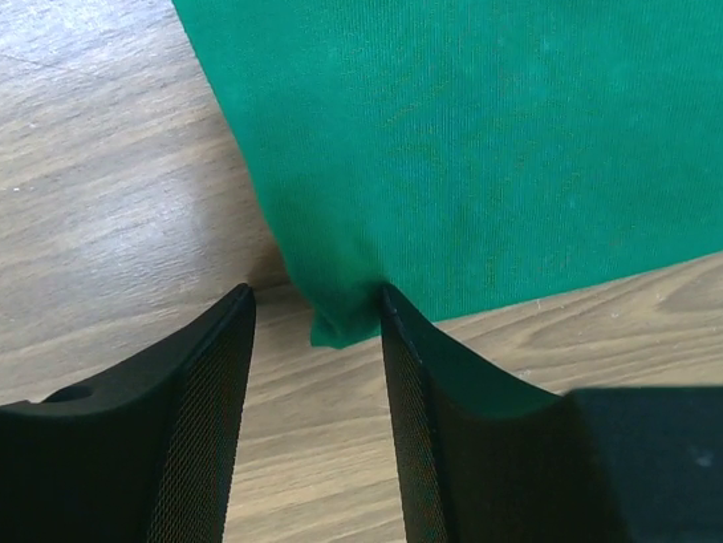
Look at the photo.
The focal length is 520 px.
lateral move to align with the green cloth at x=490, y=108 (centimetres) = 4.5 right
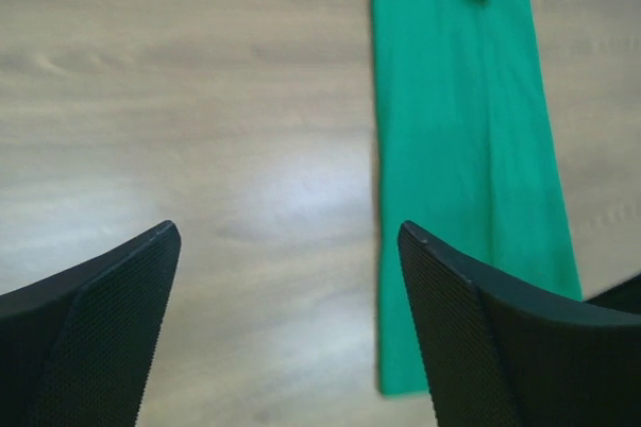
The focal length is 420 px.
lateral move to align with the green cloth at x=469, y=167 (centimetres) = 16.8 right
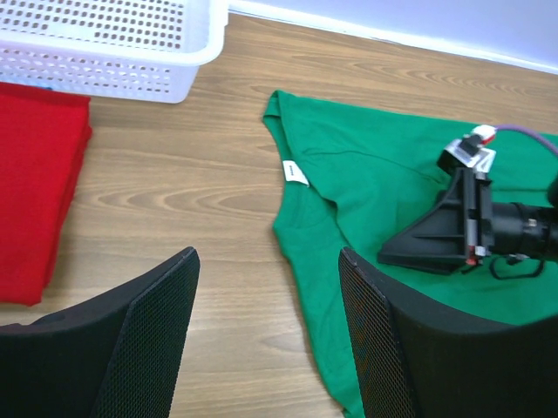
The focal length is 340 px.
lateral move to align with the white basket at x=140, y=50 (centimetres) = 11.8 left
